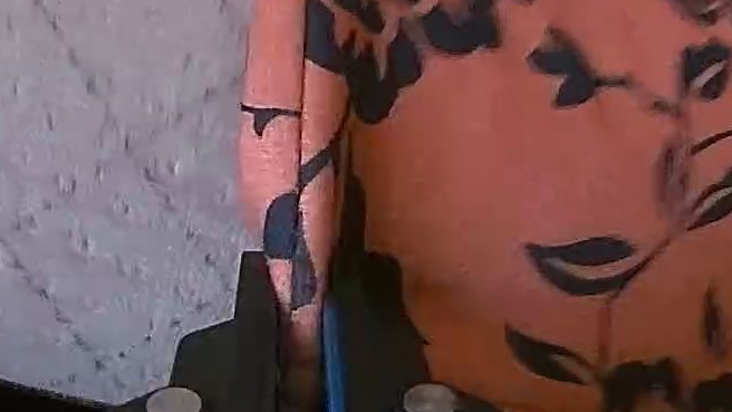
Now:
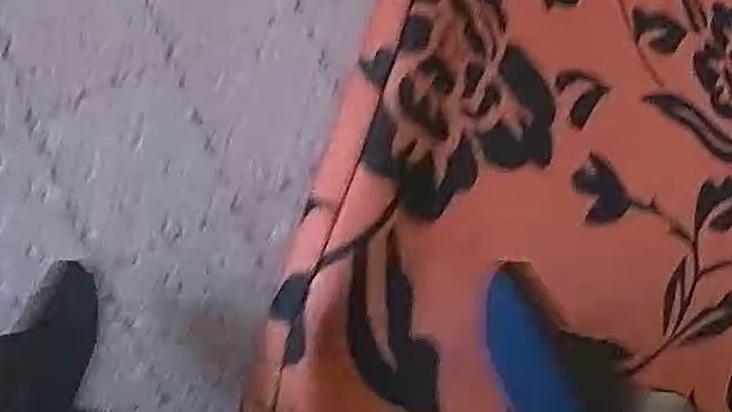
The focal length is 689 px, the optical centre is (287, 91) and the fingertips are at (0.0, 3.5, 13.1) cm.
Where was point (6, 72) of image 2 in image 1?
out of view
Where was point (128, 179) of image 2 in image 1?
[13, 137]
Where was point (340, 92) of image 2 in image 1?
out of view
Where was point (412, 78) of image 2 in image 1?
out of view
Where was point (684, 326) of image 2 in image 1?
[688, 209]
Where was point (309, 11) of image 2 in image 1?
out of view
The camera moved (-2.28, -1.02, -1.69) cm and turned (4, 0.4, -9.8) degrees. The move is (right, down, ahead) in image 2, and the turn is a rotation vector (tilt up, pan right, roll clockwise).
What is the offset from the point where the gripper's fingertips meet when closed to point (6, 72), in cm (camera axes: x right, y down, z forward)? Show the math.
Match in image 1: out of view, so can't triangulate
Depth ≈ 14.3 cm
Right of the camera ≈ -6.2 cm
Down from the camera ≈ -0.4 cm
Offset = (right, down, depth) - fingertips = (-6.2, -0.4, 14.3) - (0.0, 3.5, 13.1) = (-6.2, -3.9, 1.2) cm
Between the fingers? no
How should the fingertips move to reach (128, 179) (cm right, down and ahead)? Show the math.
Match in image 1: (13, 137)
Lens distortion: too large to triangulate
Depth ≈ 14.2 cm
Right of the camera ≈ -3.4 cm
Down from the camera ≈ 1.9 cm
Offset = (right, down, depth) - fingertips = (-3.4, 1.9, 14.2) - (0.0, 3.5, 13.1) = (-3.4, -1.6, 1.1) cm
Between the fingers? no
